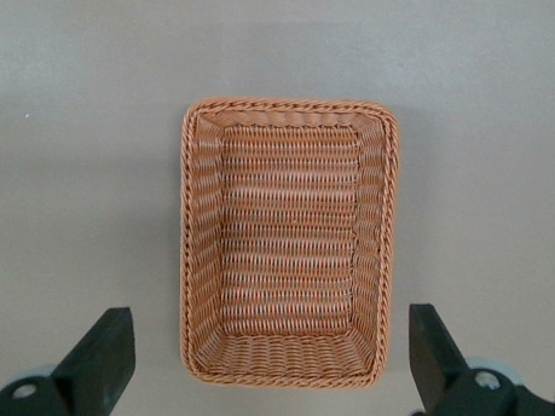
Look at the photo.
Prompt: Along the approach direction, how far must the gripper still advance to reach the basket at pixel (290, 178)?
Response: That'd be 42.0 cm.

